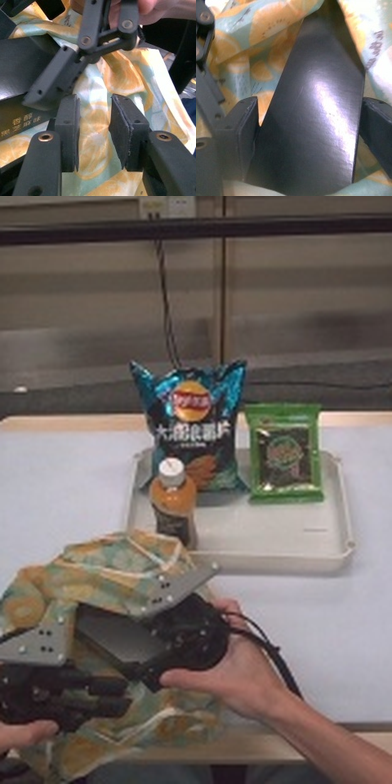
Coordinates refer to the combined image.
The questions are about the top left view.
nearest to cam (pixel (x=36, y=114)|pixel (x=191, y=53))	pixel (x=36, y=114)
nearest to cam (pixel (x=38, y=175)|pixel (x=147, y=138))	pixel (x=38, y=175)
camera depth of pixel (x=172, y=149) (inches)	2.6
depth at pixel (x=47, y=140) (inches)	2.6
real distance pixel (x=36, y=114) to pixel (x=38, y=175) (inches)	3.5
